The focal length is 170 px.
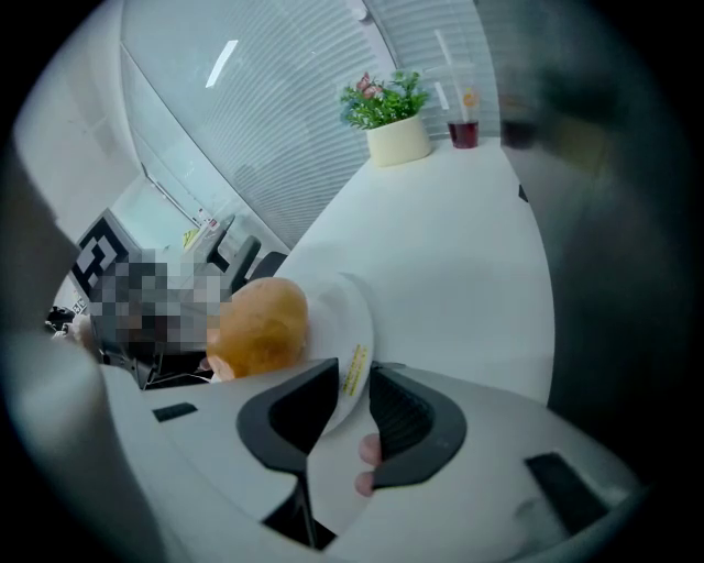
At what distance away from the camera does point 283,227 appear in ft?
3.43

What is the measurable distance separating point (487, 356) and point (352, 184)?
0.33 meters

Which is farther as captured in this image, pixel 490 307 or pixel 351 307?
pixel 351 307

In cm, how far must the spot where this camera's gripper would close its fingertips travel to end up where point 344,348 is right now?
1.5

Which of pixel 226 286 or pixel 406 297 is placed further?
pixel 226 286

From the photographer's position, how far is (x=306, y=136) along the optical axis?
0.44 meters

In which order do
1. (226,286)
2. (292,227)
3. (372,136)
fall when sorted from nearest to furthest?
1. (372,136)
2. (226,286)
3. (292,227)

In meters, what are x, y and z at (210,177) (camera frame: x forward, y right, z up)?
(0.848, -1.000, 0.705)

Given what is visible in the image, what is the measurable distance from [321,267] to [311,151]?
1.733 feet

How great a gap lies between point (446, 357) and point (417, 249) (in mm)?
97

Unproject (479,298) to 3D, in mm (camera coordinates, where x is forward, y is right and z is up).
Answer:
(101, 90, -15)

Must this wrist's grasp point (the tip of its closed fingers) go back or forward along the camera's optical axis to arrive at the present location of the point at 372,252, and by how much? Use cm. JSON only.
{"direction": "forward", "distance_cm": 6.3}

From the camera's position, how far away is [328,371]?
0.292 ft

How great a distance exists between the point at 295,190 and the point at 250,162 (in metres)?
0.28

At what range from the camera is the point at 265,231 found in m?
1.24

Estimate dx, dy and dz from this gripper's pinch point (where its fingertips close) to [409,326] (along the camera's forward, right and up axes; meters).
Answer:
(0.006, 0.048, 0.018)

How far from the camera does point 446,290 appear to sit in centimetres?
11.5

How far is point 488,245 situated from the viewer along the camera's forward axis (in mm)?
117

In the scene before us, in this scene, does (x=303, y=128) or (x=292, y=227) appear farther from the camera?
(x=292, y=227)

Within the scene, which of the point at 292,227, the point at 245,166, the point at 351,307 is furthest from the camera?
the point at 292,227

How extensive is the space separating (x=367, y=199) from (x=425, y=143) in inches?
6.70

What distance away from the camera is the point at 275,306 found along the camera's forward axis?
11.3cm

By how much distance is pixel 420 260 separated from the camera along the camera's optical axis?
0.459 ft

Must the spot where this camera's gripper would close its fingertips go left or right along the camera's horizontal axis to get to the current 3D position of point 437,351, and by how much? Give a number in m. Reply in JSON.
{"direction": "right", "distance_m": 0.062}

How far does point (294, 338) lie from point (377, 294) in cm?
7.6

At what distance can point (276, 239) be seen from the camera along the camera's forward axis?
50.03 inches

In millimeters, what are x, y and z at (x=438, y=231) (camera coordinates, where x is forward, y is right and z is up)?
(149, 85, 45)
